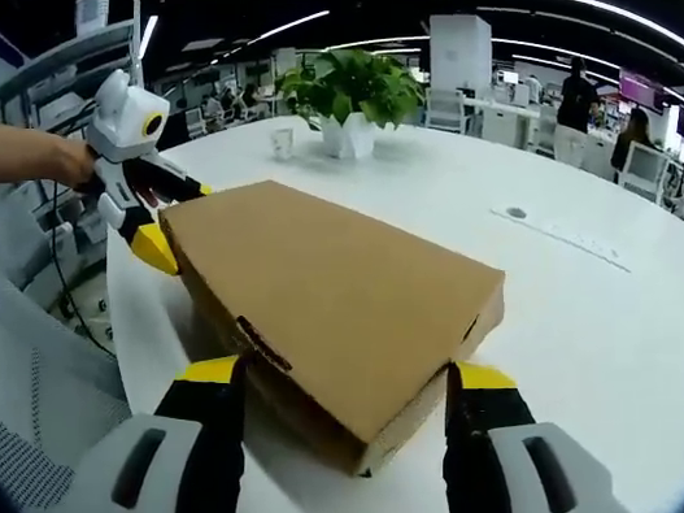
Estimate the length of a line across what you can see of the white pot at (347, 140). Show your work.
True size ~ 13.7 cm
Edges: (323, 139), (374, 133)
Size in pixels = sqrt((374 - 323)**2 + (139 - 133)**2) = 51 px
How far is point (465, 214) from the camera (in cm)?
43.1
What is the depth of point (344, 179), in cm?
58.6
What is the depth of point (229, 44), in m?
4.781
